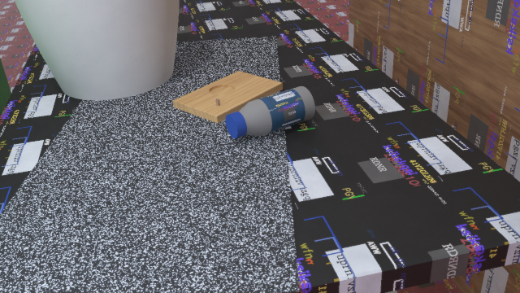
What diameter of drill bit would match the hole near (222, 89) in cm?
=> 3.8 cm
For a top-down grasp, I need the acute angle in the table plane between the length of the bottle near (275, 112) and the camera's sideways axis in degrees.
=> 31°
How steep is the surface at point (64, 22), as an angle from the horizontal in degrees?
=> 81°
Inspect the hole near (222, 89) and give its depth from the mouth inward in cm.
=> 0.4 cm
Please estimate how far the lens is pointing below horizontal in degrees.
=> 29°
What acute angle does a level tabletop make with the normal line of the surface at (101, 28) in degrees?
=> 10°
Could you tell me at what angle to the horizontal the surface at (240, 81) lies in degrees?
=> 0°
